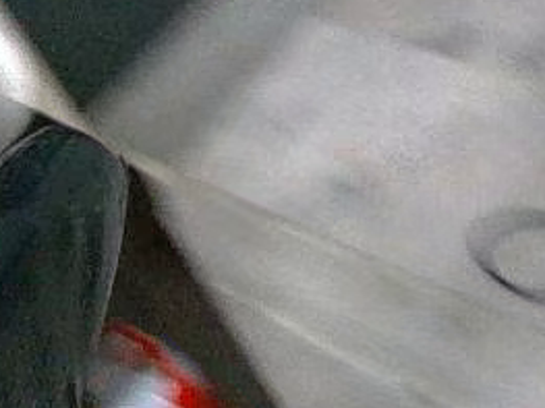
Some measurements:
Query: Is point (415, 69) less than 60 cm from the camera?
Result: no
Query: What's the depth to point (278, 224) in cm? Reply in plain English.
Result: In this image, the depth of point (278, 224) is roughly 94.4 cm.
Query: Looking at this photo, what's the depth of point (365, 123) in cm? Reply in plain English.
Result: The distance between the lens and point (365, 123) is 99.5 cm.
Query: Roughly how far is point (496, 344) from point (278, 224) in the actual scene in cm? Reply in plain English.
Result: Taking depth into account, point (496, 344) and point (278, 224) are 27.2 cm apart.
Query: Can you estimate how far point (347, 230) is from point (349, 199) in cm? Reply in plain English.
Result: The distance separating point (349, 199) and point (347, 230) is roughly 4.0 cm.
Query: Estimate depth: point (349, 199). (in cm) Reply in plain English.
Result: In camera coordinates, point (349, 199) has a depth of 94.1 cm.
Query: Estimate how far from the lens point (488, 253) is. (in cm) Reply in plain English.
Result: In camera coordinates, point (488, 253) has a depth of 87.0 cm.
